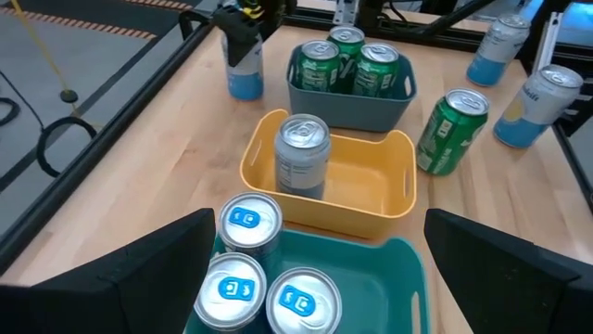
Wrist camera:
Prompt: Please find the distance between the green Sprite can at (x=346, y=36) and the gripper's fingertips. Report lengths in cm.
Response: 42.5 cm in a straight line.

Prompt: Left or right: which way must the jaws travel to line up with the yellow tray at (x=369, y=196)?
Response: Looks like right.

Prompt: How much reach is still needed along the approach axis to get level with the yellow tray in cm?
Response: 29.4 cm more.

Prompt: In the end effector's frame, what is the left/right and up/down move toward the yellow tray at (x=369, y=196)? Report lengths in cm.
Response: The gripper should go 8.9 cm right and 12.6 cm down.

